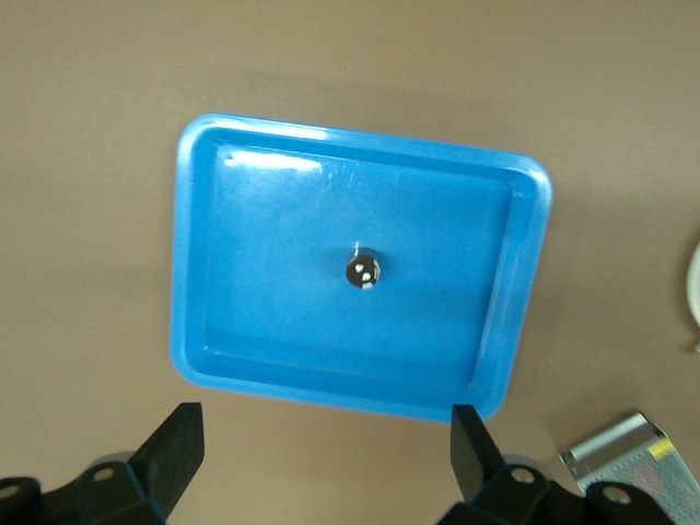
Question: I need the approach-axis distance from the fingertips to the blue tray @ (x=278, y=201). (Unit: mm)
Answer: 254 mm

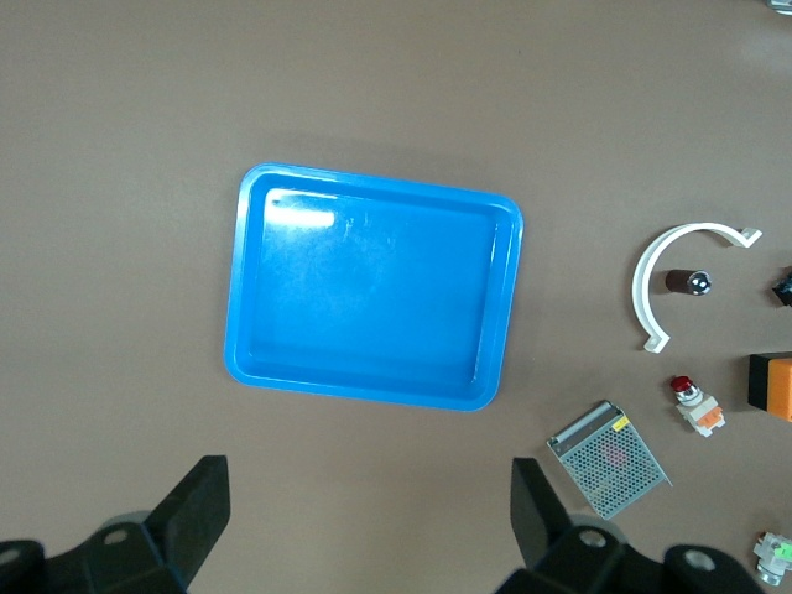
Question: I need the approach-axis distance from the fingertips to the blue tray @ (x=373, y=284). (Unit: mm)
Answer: 436 mm

